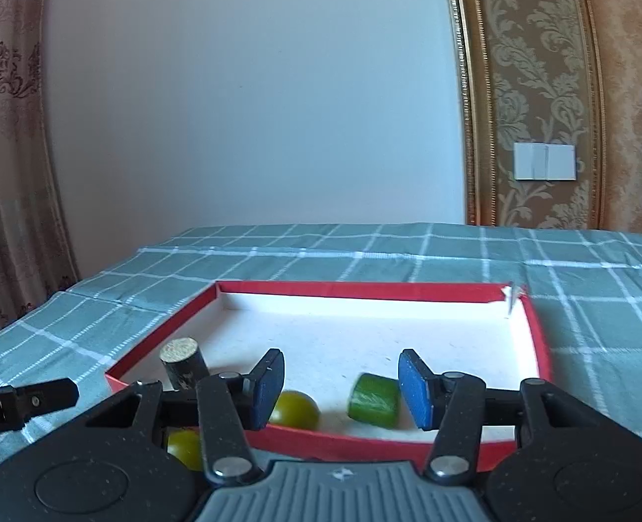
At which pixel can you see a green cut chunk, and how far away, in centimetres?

column 374, row 401, 20.7 cm

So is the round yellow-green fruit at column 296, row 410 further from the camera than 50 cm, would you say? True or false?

false

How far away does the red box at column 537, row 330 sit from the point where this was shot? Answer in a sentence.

I'd say 23.5 cm.

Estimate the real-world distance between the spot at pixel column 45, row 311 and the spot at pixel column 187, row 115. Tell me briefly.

roughly 62.5 cm

